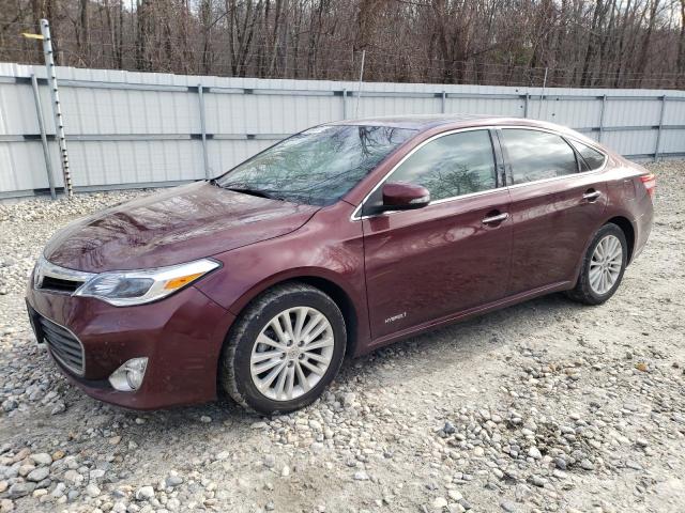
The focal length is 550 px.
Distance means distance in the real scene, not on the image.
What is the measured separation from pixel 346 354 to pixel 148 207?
155cm

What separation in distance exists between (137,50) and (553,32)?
1415 cm

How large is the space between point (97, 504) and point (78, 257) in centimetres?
124

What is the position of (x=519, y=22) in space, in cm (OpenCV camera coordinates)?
(585, -772, 1812)

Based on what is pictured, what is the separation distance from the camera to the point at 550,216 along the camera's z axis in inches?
159

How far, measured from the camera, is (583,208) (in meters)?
4.27

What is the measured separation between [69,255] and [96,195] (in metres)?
6.80

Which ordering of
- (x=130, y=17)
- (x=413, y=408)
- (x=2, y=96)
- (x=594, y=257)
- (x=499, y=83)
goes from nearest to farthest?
(x=413, y=408) < (x=594, y=257) < (x=2, y=96) < (x=130, y=17) < (x=499, y=83)

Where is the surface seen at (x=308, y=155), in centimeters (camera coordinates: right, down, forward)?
(-24, -71, 384)

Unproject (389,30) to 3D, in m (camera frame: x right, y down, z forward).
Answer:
(1.39, -6.77, 16.42)

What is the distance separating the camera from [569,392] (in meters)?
3.37

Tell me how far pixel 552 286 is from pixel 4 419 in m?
3.77

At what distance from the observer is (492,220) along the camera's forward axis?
12.1 ft

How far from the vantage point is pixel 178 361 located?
2.65 metres

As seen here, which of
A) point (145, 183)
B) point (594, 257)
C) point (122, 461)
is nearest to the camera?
point (122, 461)

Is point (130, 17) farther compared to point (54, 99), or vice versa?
point (130, 17)

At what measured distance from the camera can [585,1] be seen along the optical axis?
68.4 ft

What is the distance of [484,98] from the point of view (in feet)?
41.5

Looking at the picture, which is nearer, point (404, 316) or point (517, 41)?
point (404, 316)

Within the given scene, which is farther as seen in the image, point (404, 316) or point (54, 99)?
point (54, 99)

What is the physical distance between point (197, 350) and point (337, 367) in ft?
2.81

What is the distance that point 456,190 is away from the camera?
361 cm

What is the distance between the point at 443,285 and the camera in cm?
354
